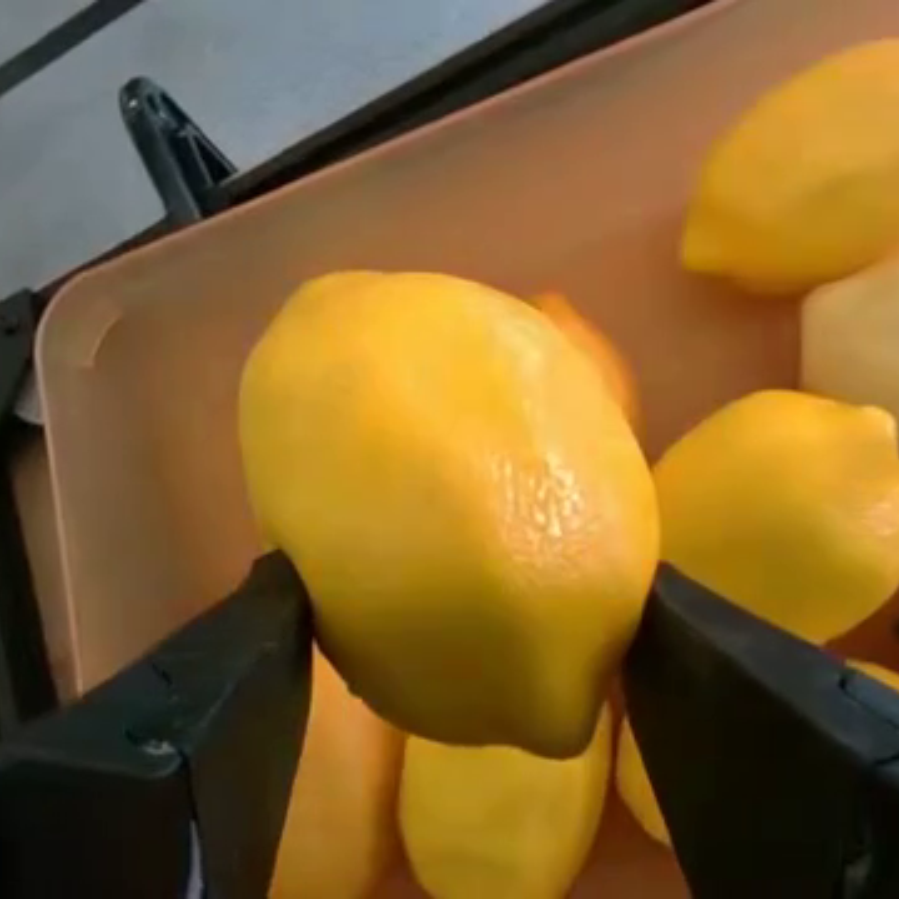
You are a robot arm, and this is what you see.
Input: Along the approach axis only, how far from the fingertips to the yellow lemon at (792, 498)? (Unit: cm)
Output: 5.0 cm.
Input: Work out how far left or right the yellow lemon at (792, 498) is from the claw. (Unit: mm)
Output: Right: 73 mm.
